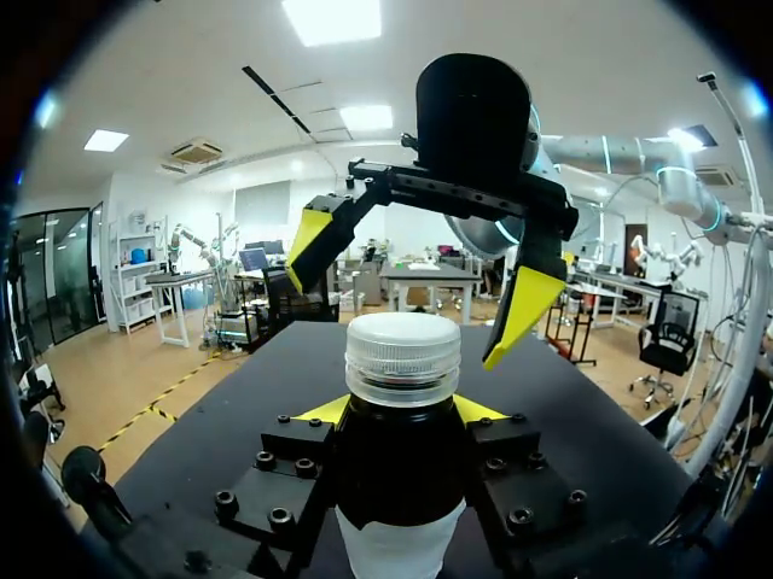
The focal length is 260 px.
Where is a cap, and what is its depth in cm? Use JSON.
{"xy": [404, 356], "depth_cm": 8.1}
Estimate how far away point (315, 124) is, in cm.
228.4
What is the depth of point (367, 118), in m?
2.17
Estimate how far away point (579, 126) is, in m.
1.67
